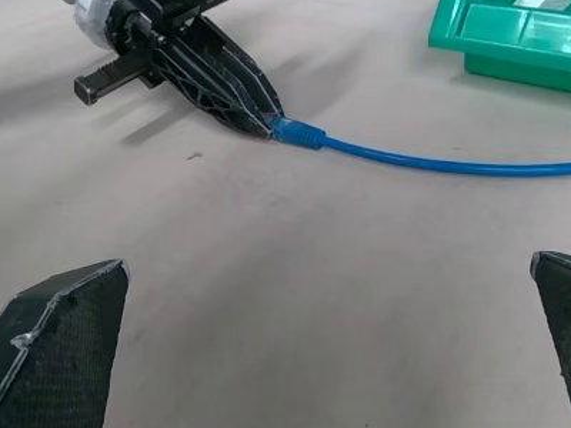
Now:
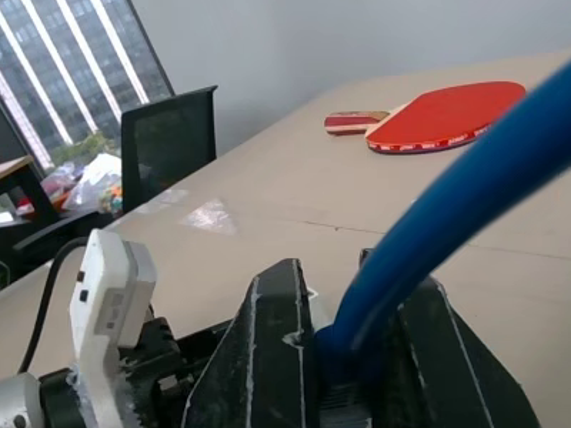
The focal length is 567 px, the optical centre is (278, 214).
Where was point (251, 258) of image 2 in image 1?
hidden
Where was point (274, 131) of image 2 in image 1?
out of view
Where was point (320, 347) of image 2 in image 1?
on the gripper
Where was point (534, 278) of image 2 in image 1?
[360, 12]
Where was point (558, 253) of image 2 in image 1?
[380, 0]
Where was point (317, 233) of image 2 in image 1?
out of view
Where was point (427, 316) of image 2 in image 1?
on the gripper
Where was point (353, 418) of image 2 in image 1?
on the gripper
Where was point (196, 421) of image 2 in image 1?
on the gripper
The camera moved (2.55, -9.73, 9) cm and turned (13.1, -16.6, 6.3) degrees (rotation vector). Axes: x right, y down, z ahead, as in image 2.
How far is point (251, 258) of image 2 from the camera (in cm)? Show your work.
Match in image 1: hidden, so can't triangulate
Depth by eye: about 46.0 cm
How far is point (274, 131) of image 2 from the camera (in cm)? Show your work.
Match in image 1: out of view, so can't triangulate
Depth by eye: about 80.4 cm
